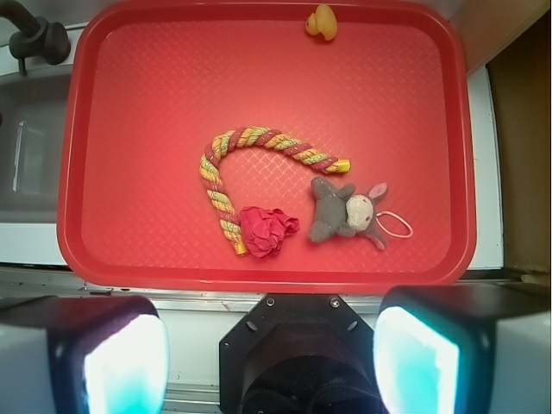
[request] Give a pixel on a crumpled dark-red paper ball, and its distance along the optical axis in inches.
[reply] (266, 230), 9.5 inches
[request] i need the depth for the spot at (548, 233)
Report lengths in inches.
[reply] The distance from the camera to the spot at (548, 233) comes out to 9.2 inches.
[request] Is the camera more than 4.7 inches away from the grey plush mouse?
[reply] yes
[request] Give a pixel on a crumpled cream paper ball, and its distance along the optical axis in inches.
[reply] I can't answer that: there isn't a crumpled cream paper ball in the photo.
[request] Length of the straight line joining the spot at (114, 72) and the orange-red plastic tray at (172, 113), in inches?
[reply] The Euclidean distance from the spot at (114, 72) to the orange-red plastic tray at (172, 113) measures 3.3 inches.
